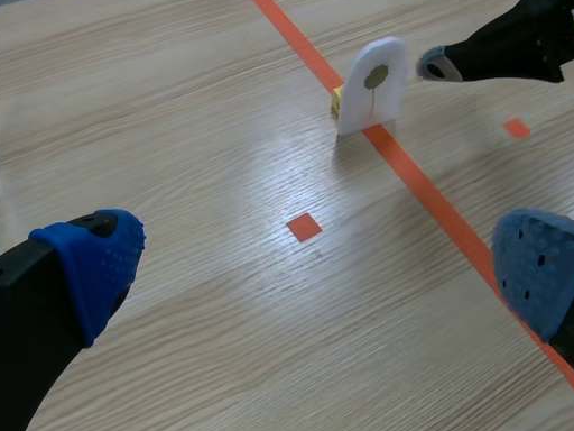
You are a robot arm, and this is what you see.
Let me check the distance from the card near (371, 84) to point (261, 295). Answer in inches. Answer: Approx. 6.8 in.
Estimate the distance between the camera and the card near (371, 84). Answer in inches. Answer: Approx. 12.9 in.
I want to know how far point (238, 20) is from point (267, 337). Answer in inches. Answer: Approx. 12.4 in.
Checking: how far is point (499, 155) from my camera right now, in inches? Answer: Approx. 14.2 in.
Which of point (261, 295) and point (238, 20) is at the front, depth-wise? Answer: Point (261, 295).
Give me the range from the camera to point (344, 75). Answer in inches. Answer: Approx. 15.8 in.
